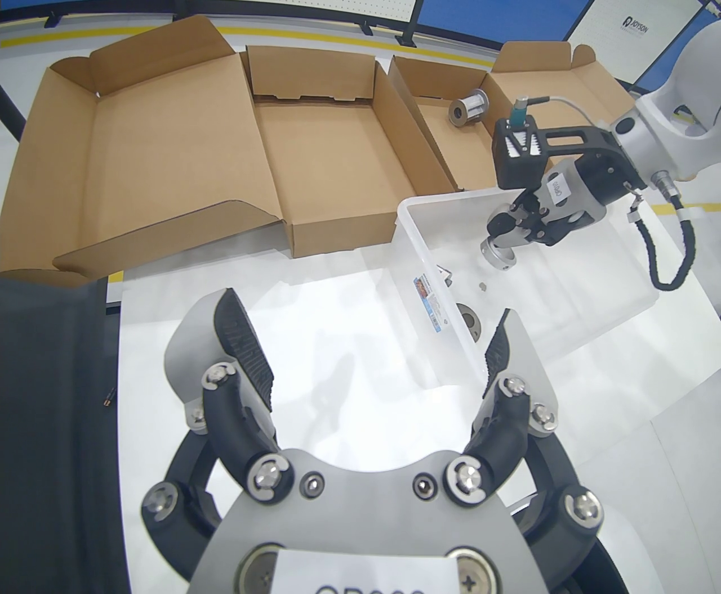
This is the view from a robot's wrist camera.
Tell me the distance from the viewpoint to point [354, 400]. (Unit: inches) 11.0 inches
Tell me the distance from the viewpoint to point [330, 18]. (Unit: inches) 57.0 inches
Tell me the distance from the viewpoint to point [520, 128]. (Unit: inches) 8.8 inches
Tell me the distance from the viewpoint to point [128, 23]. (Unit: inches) 42.2 inches
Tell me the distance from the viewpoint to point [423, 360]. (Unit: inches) 12.2 inches
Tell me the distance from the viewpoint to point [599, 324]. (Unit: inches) 14.9 inches
